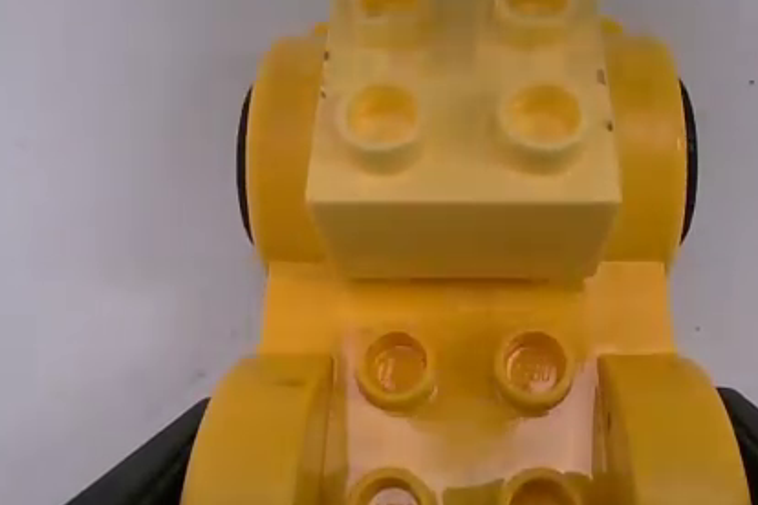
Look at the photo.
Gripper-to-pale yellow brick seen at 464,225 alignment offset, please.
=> 0.0 inches left, 1.4 inches up
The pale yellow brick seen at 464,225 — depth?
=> 2.9 inches
